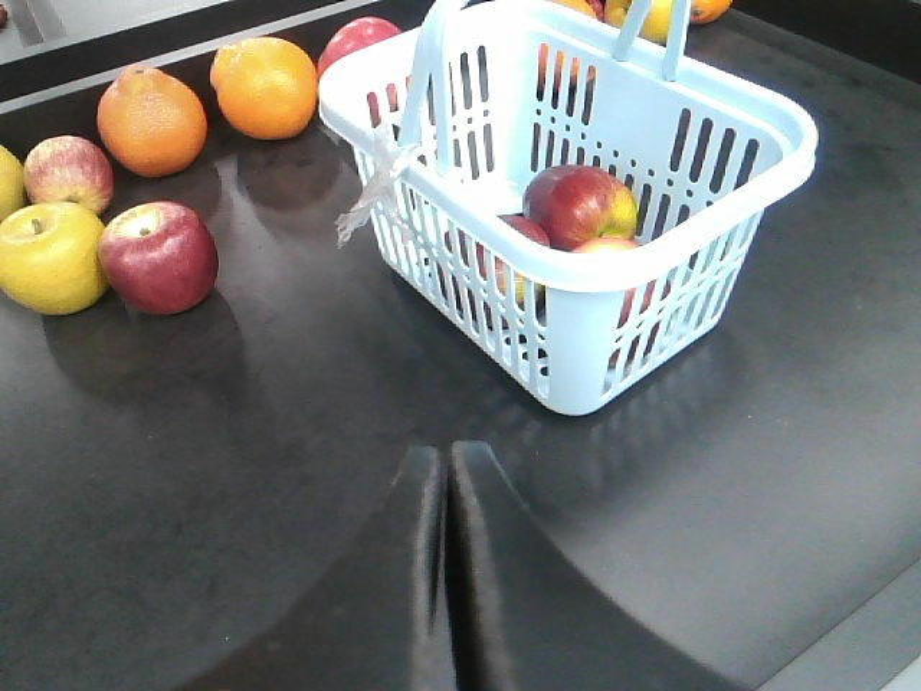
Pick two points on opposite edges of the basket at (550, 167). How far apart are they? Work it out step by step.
Physical size ≈ 23.2 cm
Edges: (425, 296), (686, 28)
Size in the image = √((686 − 425)² + (296 − 28)²) = 374 px
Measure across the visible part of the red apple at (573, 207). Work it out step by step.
Physical size ≈ 7.8 cm
Edges: (524, 207), (636, 207)
Size in the image = 636 − 524 = 112 px
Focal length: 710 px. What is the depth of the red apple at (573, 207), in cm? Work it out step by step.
Depth = focal length × physical size / size in the image = 710 × 7.8 / 112 = 49.4 cm
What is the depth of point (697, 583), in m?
0.369
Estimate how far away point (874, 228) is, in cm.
55.1
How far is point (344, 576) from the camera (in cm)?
7.7
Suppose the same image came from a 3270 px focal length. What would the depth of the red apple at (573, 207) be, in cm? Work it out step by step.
Depth = focal length × physical size / size in the image = 3270 × 7.8 / 112 = 227.7 cm
